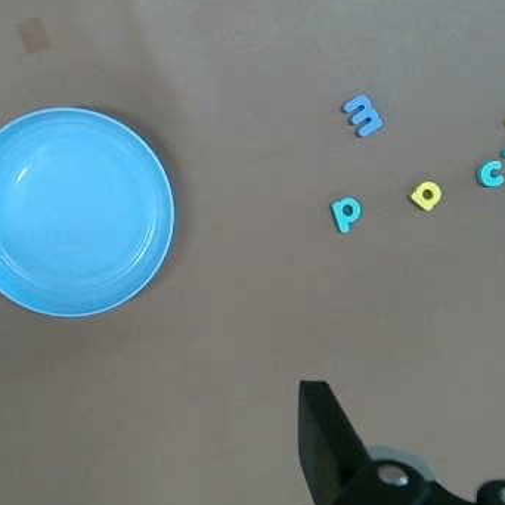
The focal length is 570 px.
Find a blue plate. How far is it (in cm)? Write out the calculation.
Pixel: (70, 213)
Endpoints: (67, 108), (67, 316)
Apparent span = 316 − 108 = 208 px
True span ≈ 19.8 cm
Depth = focal length × true span / apparent span = 570 × 19.8 / 208 = 54.3 cm
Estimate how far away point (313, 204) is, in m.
0.56
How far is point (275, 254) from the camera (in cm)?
56.2
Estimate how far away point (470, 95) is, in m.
0.54
